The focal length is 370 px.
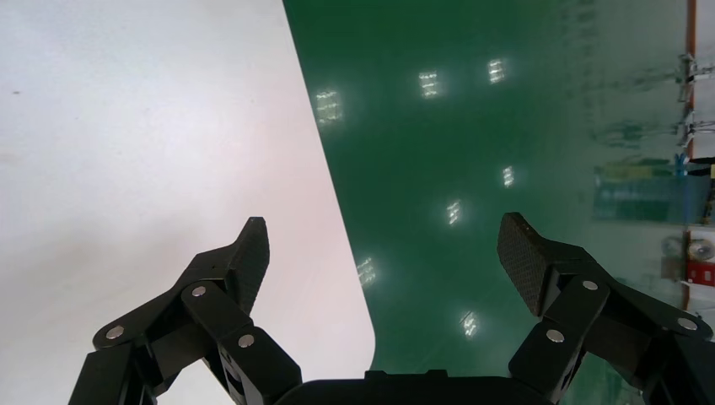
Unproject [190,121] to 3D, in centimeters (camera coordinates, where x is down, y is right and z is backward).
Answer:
(-6.3, -12.5, -26.9)

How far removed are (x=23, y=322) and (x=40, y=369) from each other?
3.0 centimetres

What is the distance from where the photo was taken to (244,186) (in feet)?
0.99

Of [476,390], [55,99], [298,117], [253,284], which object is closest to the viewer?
[476,390]

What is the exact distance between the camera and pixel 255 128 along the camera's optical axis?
30.6 cm

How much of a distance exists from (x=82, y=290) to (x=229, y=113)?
158 mm

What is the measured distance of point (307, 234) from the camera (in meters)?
0.35

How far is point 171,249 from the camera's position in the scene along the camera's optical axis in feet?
0.86

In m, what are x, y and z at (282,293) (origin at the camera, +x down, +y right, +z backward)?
(0.078, -0.070, -0.332)

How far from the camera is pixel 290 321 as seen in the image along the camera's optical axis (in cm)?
34.1

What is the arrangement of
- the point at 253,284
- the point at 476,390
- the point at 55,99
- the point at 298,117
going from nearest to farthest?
the point at 476,390 < the point at 253,284 < the point at 55,99 < the point at 298,117

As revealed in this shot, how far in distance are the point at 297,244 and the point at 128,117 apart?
167mm

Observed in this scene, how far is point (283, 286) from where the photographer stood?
334 millimetres

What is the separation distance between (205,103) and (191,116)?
0.01 metres

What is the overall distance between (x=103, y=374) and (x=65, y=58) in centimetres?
22.3

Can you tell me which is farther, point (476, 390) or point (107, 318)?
point (107, 318)

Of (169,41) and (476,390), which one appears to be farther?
(169,41)

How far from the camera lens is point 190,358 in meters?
0.10

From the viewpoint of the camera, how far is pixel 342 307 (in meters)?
0.39

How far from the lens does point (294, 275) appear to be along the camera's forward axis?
342mm

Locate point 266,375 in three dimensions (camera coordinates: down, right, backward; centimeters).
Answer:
(3.4, -1.9, -7.3)

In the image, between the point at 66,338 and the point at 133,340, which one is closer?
the point at 133,340

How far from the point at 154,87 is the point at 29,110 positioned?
70 millimetres
